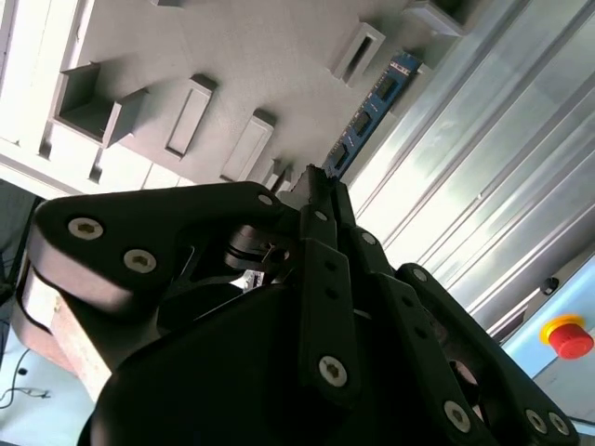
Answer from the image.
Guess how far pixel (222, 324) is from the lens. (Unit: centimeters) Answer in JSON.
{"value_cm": 7.4}
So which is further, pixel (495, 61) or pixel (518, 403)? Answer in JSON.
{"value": "pixel (495, 61)"}
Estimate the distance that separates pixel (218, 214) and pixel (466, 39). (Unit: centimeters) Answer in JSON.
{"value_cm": 22.6}
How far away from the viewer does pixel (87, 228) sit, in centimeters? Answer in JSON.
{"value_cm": 7.7}
